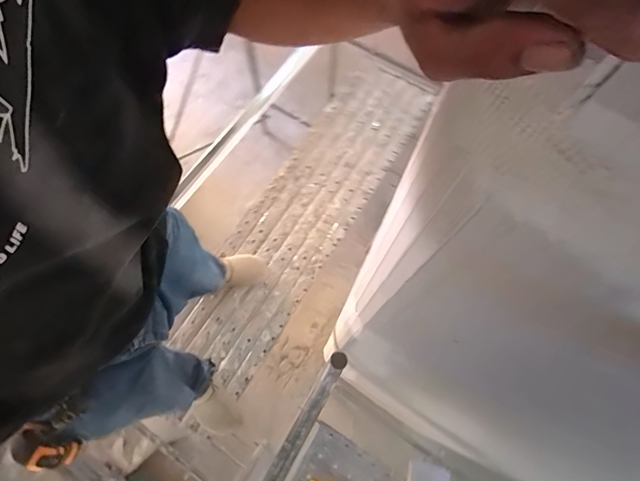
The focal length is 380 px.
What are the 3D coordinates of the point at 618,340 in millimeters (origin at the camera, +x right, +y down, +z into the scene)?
(191, 64, 240)

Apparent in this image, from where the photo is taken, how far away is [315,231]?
151.6 cm

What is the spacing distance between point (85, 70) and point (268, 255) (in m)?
1.213

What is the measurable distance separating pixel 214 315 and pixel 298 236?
1.447 feet

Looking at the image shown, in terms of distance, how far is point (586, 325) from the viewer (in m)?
0.246

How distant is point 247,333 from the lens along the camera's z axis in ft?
4.411

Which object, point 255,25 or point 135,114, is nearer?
point 135,114

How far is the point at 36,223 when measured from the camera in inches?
9.73

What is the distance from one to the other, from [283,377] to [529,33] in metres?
2.499

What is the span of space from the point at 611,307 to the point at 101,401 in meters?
0.613

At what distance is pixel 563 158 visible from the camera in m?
0.164

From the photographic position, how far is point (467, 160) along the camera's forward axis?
0.220 meters

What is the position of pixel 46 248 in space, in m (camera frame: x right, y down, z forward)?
(-0.186, 0.005, 0.255)

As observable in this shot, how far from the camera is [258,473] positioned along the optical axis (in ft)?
6.783

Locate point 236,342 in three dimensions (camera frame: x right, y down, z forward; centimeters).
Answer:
(-29.7, 36.5, 134.0)

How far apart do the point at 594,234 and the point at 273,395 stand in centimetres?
242.8

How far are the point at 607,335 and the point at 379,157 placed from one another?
1460 millimetres

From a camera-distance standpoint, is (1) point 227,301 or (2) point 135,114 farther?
(1) point 227,301

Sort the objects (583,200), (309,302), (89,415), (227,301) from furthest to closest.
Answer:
1. (309,302)
2. (227,301)
3. (89,415)
4. (583,200)

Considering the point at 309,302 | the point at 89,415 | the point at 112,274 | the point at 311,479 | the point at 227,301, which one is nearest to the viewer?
the point at 112,274

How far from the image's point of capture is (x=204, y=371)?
1.156 meters

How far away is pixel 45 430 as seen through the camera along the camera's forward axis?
54.5 cm
